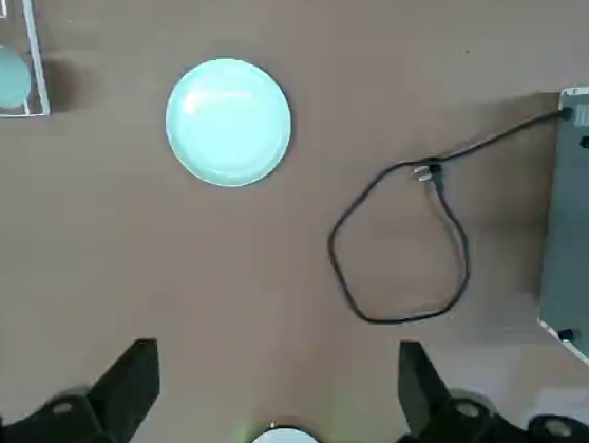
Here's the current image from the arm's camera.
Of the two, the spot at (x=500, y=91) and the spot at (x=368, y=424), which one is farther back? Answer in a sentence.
Out of the spot at (x=500, y=91) and the spot at (x=368, y=424), the one further from the camera is the spot at (x=368, y=424).
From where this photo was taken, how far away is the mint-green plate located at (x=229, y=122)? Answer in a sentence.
Relative to the camera, the mint-green plate located at (x=229, y=122) sits at a depth of 59.0 centimetres.
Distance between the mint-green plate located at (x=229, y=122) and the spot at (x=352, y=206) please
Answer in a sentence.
Measured point to point, the mint-green plate located at (x=229, y=122) and the spot at (x=352, y=206) are 22.0 centimetres apart.
